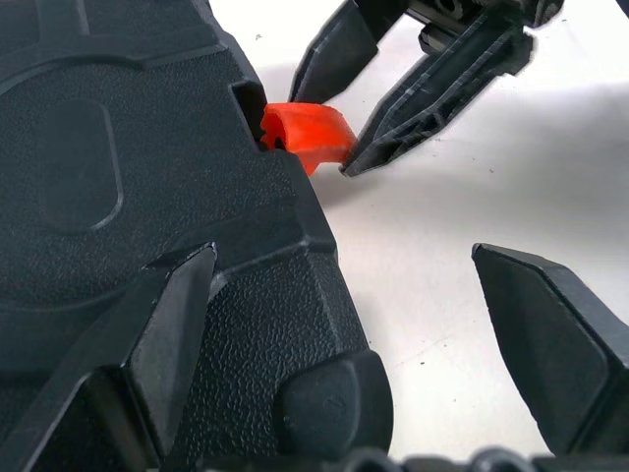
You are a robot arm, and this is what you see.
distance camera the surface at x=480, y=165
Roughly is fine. 19 cm from the camera.
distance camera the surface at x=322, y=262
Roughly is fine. 11 cm from the camera.
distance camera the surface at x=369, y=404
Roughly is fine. 9 cm from the camera.
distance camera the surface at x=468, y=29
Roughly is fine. 13 cm from the camera.
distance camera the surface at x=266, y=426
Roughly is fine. 9 cm from the camera.
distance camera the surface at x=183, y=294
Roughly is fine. 8 cm from the camera.
